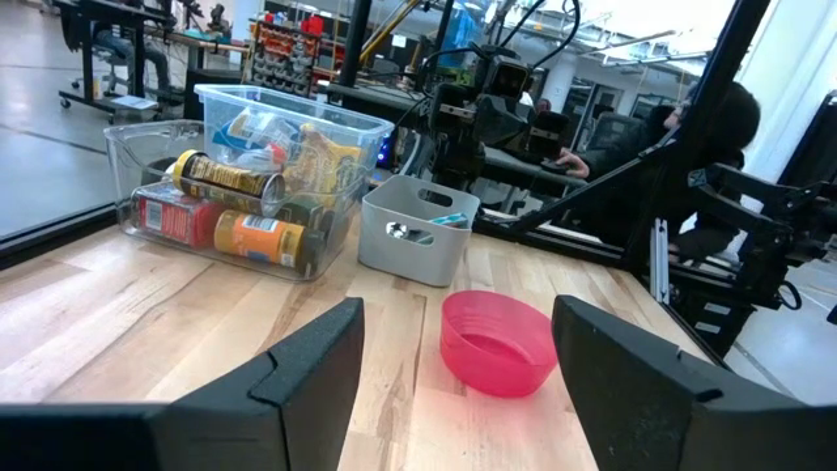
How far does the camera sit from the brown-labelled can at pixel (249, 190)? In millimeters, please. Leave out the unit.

446

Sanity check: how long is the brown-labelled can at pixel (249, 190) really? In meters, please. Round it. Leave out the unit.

0.12

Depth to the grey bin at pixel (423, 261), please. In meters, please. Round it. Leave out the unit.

0.52

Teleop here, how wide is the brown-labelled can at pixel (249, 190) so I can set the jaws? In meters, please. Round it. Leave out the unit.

0.04

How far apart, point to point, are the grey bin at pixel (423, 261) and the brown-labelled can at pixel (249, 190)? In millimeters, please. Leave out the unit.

213

